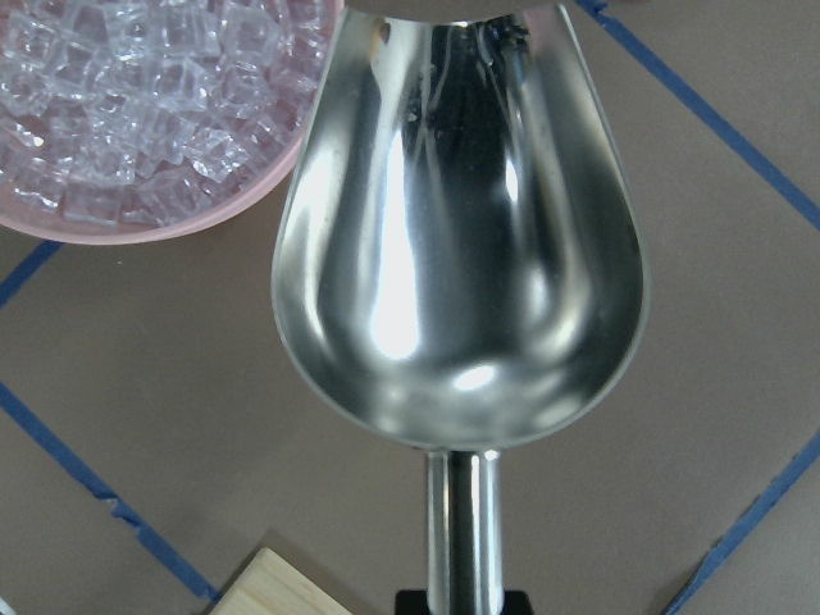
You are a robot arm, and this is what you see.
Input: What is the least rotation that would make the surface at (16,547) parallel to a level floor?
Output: 0°
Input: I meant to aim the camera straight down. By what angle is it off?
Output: 4°
